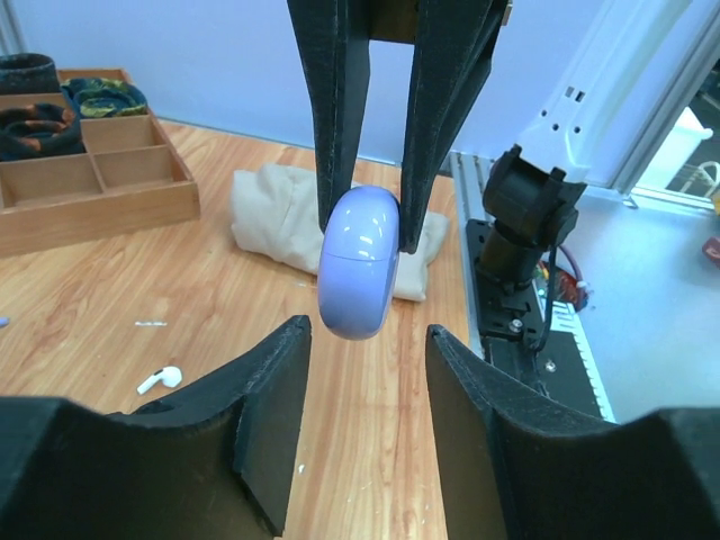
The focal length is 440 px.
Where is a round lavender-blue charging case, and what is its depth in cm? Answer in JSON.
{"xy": [358, 255], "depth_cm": 11.9}
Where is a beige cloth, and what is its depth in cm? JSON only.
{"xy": [273, 199], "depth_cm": 46.3}
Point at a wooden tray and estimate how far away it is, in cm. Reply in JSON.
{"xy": [65, 213], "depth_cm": 41.8}
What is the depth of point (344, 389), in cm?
37.1
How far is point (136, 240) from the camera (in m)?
0.461
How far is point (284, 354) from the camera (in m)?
0.108
